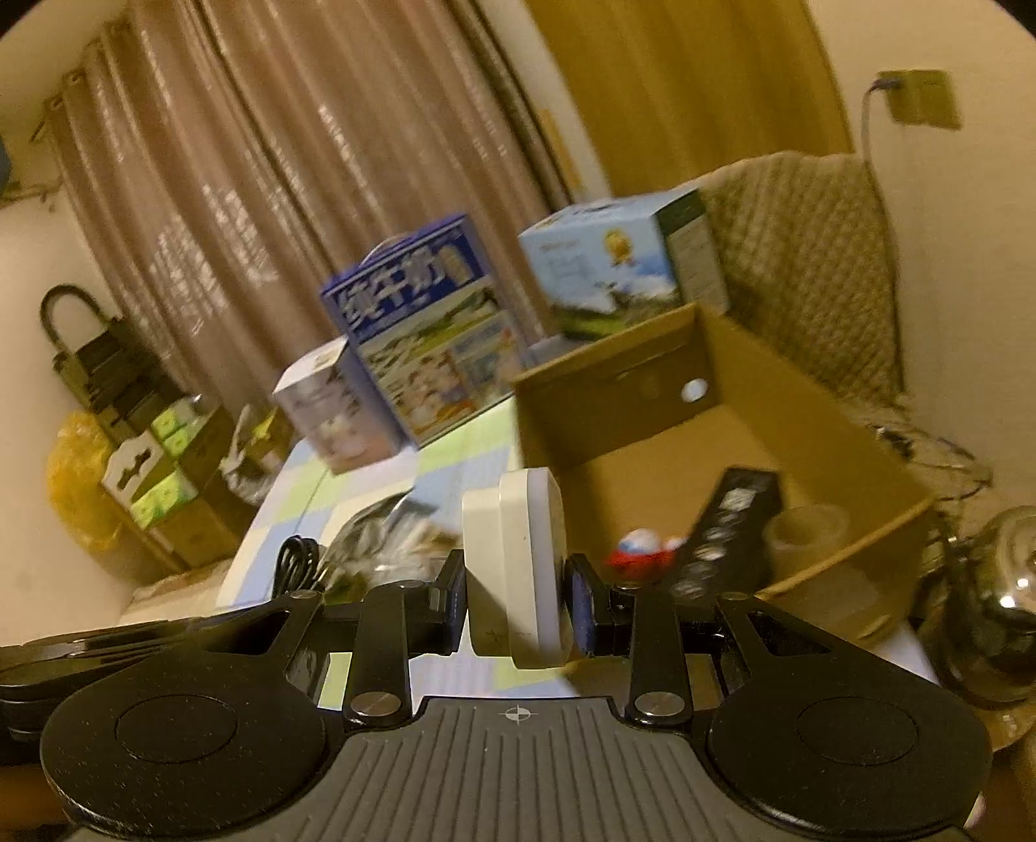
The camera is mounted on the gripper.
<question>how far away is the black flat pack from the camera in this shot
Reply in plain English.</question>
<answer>Roughly 11.3 inches from the viewpoint.</answer>
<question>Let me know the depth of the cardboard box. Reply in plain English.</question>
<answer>Close to 18.3 inches.</answer>
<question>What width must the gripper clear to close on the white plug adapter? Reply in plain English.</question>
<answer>Something like 1.0 inches.</answer>
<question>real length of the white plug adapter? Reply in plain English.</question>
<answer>around 2.2 inches</answer>
